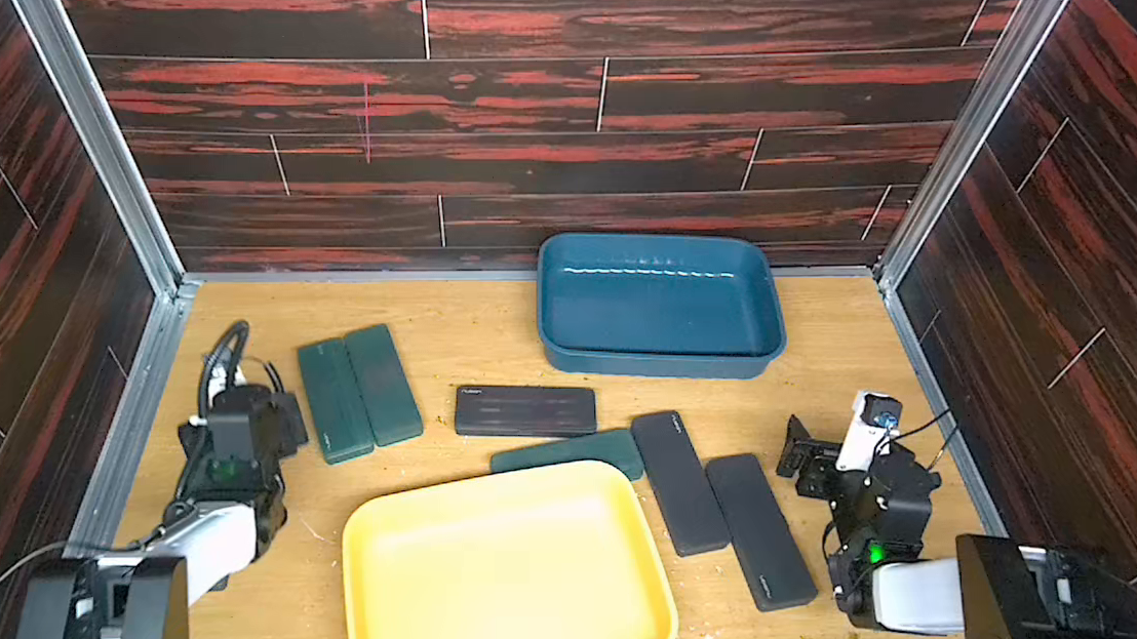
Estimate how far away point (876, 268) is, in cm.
125.2
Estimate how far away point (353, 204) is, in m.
1.141
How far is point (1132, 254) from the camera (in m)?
0.781
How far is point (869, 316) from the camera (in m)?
1.173
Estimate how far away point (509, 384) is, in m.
1.091
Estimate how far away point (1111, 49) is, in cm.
81.4
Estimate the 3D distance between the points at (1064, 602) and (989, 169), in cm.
69.6
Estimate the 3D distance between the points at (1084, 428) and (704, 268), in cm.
53.9
